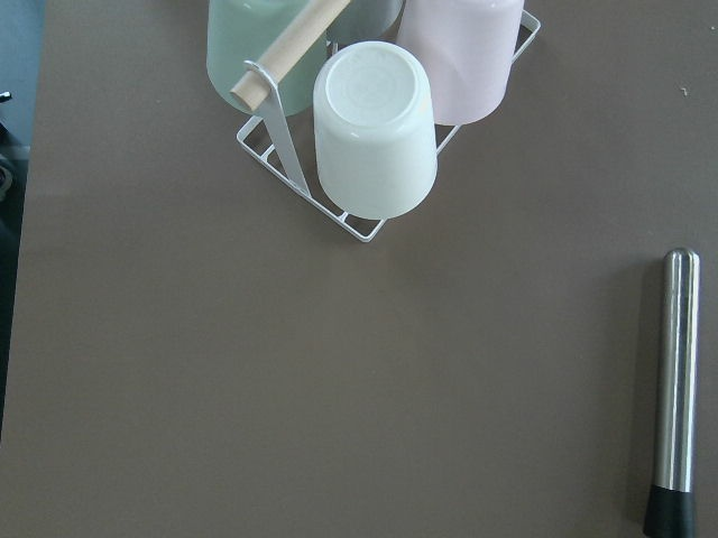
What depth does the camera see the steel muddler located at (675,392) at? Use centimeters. 37.1 centimeters.
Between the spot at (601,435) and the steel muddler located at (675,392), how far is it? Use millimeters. 60 millimeters.
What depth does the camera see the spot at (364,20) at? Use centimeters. 32.6 centimeters.
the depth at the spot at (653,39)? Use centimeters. 43.0 centimeters.
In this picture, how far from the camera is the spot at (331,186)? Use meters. 0.307 meters.
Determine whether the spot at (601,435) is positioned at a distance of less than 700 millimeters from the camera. Yes.
